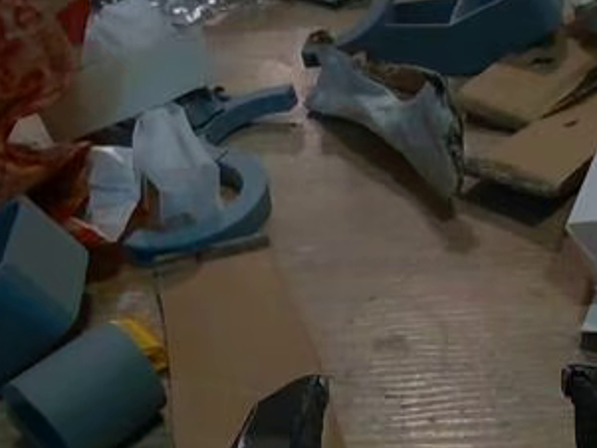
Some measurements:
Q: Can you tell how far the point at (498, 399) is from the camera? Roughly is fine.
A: Roughly 202 millimeters.
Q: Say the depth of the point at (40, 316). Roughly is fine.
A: Estimated at 229 millimeters.
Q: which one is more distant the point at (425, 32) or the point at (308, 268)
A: Farther: the point at (425, 32)
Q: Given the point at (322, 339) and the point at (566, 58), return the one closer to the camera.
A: The nearer one is the point at (322, 339).
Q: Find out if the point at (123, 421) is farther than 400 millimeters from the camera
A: no
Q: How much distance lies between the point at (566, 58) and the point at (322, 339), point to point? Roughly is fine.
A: 192 millimeters
